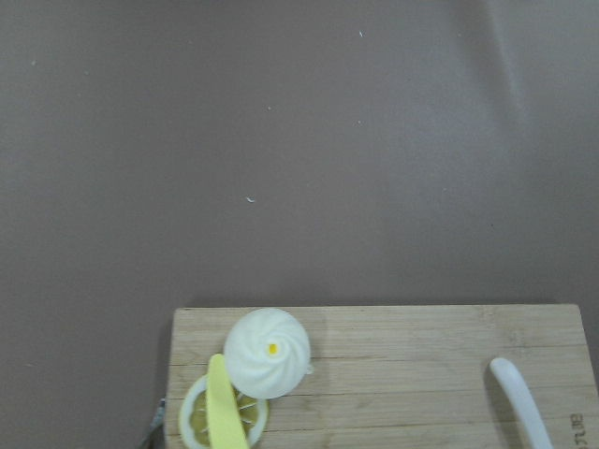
- Determine the distance from the surface at x=372, y=285 to the surface at x=276, y=123.
(1) 17 centimeters
(2) 54 centimeters
(3) 30 centimeters
(4) 96 centimeters
- 1
- closer to camera: the white bun @ x=269, y=351 or the surface at x=75, y=217?
(1) the surface at x=75, y=217
(2) the white bun @ x=269, y=351
- 2
- Find the depth of the surface at x=81, y=177.
(1) 50 centimeters
(2) 26 centimeters
(3) 36 centimeters
(4) 18 centimeters
- 3
